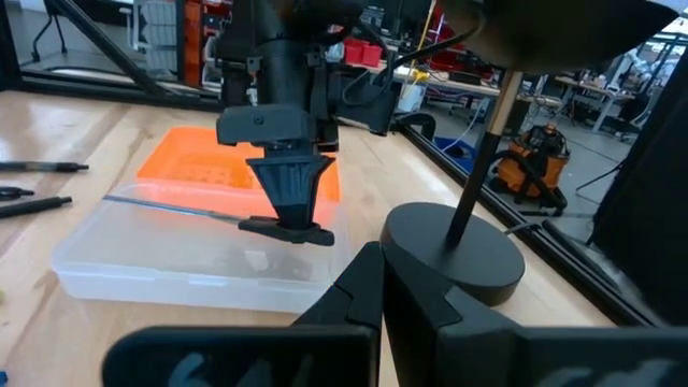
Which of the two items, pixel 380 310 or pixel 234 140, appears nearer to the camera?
pixel 380 310

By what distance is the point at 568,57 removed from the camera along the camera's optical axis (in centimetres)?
24.5

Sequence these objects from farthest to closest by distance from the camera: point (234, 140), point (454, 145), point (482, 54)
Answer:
point (454, 145) > point (482, 54) > point (234, 140)

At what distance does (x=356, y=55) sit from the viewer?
230.8 centimetres

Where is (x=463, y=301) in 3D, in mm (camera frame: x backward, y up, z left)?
(-66, -21, -23)

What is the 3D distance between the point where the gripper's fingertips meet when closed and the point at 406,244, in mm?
246

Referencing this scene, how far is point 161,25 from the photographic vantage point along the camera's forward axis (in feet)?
7.527

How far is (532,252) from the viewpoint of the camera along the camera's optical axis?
43.1 cm

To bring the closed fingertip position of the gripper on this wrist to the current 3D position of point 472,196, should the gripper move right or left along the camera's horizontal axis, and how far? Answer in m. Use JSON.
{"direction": "right", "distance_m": 0.118}

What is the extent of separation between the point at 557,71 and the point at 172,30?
2.623 meters

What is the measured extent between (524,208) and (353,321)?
113.86 inches

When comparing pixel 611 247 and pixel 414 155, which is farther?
pixel 611 247

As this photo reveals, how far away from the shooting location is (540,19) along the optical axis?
8.87 inches

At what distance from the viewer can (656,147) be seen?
1621 mm

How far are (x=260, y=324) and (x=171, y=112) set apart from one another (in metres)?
0.503

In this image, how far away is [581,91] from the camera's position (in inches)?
174.27

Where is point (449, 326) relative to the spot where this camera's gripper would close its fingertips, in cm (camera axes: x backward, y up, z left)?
(5.2, -0.3, -0.7)

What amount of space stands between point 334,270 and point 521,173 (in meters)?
2.685

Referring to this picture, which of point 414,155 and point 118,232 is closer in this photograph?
point 118,232

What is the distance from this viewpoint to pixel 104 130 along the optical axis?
1.650ft

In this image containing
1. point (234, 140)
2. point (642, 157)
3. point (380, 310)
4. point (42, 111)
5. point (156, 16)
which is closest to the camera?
point (380, 310)

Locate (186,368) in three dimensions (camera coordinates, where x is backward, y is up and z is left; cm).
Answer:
(-3.5, -1.8, 1.6)

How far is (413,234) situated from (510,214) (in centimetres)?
19.4

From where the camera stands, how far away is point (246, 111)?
8.07 inches

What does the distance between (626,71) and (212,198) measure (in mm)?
5501

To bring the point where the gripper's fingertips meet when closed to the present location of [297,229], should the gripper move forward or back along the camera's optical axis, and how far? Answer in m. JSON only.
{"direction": "forward", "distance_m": 0.159}

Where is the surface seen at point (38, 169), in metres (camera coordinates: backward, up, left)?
(-0.379, 0.028, 0.340)
